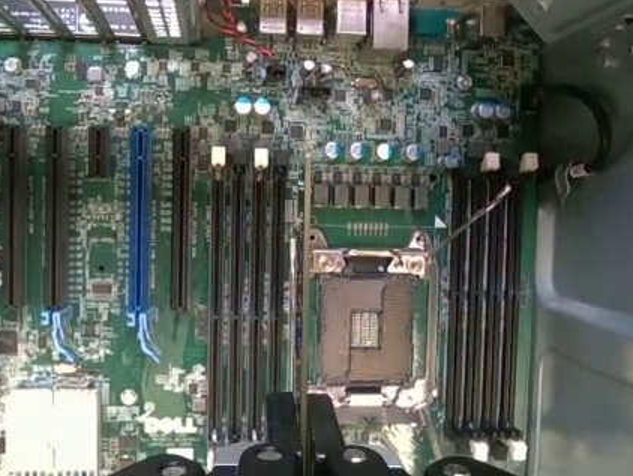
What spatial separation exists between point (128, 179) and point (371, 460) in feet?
0.710

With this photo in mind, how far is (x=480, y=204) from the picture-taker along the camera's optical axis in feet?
1.039

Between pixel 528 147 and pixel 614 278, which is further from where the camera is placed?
pixel 528 147

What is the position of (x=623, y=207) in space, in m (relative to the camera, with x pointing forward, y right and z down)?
(0.265, 0.130, -0.013)

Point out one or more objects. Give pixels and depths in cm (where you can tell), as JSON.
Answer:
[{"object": "ram", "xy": [303, 271]}, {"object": "CPU socket", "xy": [375, 322], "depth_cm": 31.1}]

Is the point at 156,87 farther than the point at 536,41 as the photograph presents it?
No

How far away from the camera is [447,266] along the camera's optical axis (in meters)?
0.319

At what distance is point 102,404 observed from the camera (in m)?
0.290

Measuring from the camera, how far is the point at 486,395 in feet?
1.057

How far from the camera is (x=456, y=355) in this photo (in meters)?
0.319

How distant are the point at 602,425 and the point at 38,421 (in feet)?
0.865

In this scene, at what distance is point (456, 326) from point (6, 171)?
239 mm

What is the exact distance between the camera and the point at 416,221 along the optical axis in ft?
1.029

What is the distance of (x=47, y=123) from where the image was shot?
0.913 feet

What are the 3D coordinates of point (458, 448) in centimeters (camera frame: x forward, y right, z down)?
(31.6, 7.3, 10.9)

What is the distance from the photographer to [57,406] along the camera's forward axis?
0.282m

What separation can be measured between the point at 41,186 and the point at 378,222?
0.562 ft

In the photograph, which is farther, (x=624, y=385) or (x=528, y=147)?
(x=528, y=147)
